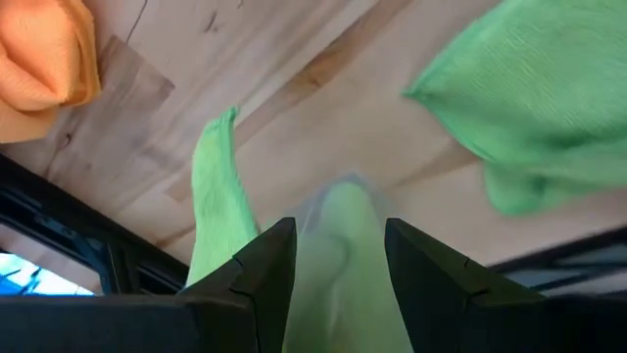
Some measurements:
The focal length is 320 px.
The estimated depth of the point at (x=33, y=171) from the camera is 276 millimeters.
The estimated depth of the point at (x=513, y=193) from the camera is 197 millimeters.
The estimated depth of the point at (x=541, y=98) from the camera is 141 millimeters.
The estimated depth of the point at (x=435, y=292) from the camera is 71 millimeters.
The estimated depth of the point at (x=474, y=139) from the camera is 175 millimeters.
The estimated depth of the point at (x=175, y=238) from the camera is 316 millimeters.
